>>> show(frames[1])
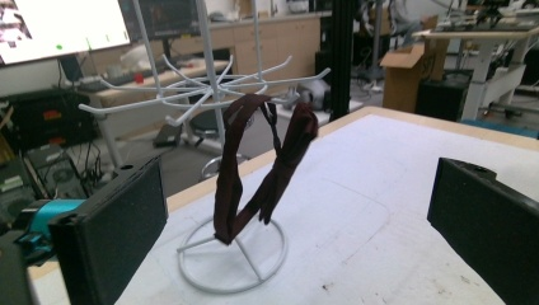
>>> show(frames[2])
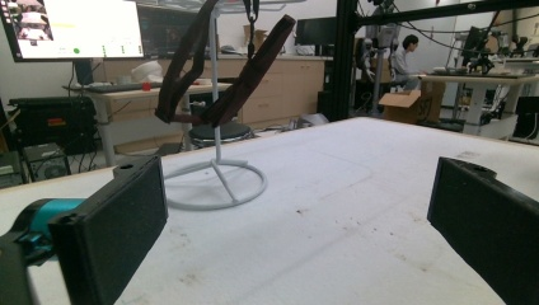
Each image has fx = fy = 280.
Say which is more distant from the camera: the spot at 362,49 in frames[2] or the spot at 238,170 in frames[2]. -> the spot at 362,49 in frames[2]
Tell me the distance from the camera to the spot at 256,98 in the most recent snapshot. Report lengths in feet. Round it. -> 10 ft
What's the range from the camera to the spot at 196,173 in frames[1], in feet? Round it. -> 6 ft
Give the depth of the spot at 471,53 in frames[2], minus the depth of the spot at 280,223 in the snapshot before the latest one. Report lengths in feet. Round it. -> 5 ft
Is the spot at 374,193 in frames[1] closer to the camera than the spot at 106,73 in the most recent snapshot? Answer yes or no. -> yes
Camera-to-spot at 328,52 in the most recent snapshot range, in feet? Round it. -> 12 ft
